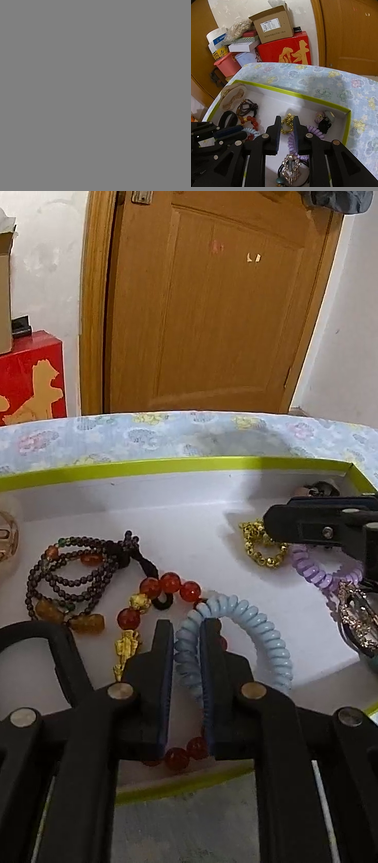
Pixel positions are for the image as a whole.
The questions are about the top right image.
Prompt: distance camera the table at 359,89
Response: ~141 mm

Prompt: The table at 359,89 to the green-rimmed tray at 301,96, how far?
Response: ~136 mm

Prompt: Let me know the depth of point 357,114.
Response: ~114 mm

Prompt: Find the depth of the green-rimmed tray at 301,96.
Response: ~137 mm

